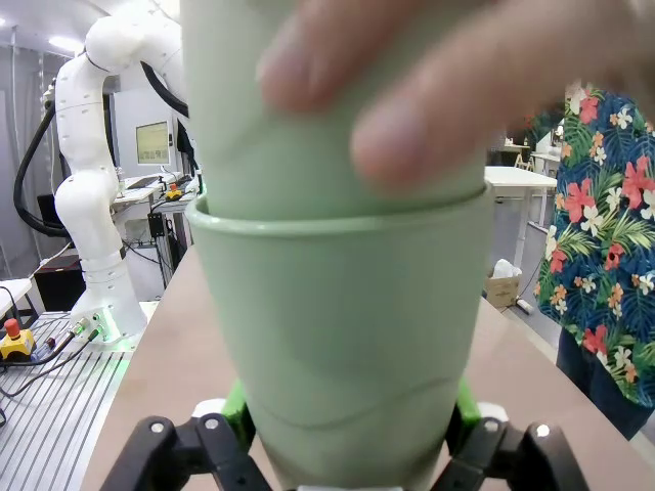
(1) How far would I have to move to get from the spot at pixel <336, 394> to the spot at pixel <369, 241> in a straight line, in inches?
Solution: 1.4 inches.
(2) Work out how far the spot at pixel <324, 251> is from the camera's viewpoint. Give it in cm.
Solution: 6.3 centimetres.
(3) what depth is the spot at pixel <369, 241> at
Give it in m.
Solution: 0.060 metres.
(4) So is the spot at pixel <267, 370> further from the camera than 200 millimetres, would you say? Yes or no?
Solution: No.
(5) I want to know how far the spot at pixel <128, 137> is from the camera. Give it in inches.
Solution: 185.9 inches.
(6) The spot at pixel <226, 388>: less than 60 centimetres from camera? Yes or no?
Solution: Yes.
